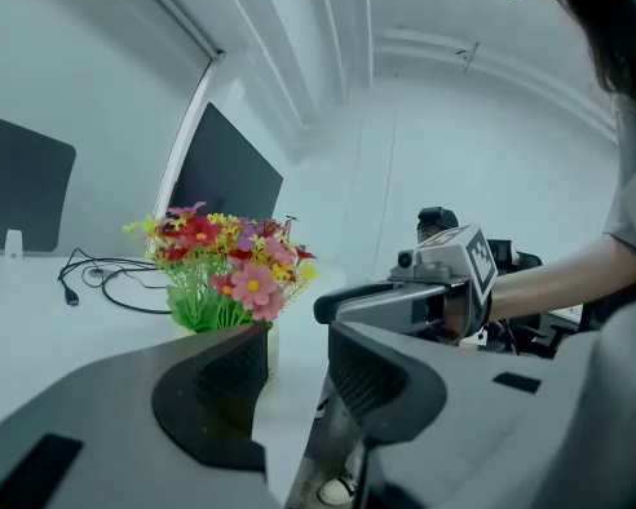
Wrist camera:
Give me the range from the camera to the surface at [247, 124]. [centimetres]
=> 88.6 centimeters
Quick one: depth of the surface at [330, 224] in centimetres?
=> 150.6 centimeters
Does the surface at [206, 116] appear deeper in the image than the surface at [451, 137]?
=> No
